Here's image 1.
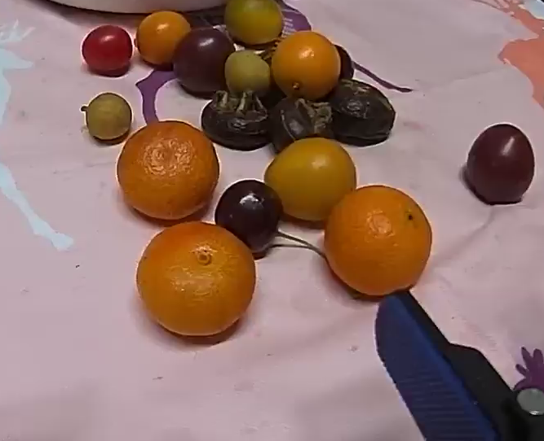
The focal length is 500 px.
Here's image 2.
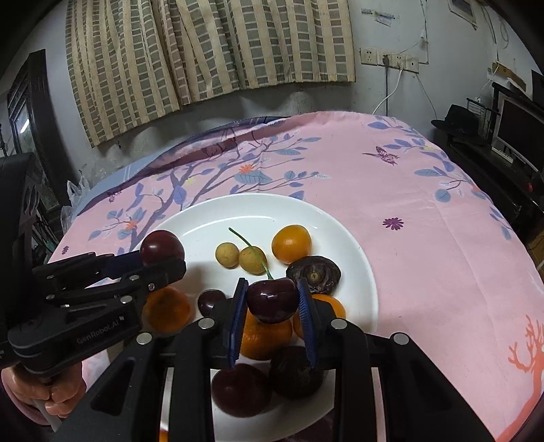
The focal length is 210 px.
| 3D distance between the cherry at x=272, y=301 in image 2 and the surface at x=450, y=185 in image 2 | 33 cm. |
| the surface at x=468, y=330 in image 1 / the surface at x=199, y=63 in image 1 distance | 19 cm. |
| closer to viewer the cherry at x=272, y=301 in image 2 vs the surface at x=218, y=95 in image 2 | The cherry at x=272, y=301 in image 2. |
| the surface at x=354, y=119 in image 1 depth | 26 cm. |
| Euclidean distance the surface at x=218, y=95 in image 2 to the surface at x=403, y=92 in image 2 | 89 cm. |
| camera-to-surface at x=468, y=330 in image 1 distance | 19 cm. |
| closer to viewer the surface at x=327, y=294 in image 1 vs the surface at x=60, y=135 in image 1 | The surface at x=327, y=294 in image 1. |
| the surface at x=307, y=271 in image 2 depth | 17 cm. |
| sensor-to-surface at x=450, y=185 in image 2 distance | 24 cm. |
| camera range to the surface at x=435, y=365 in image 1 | 9 cm. |
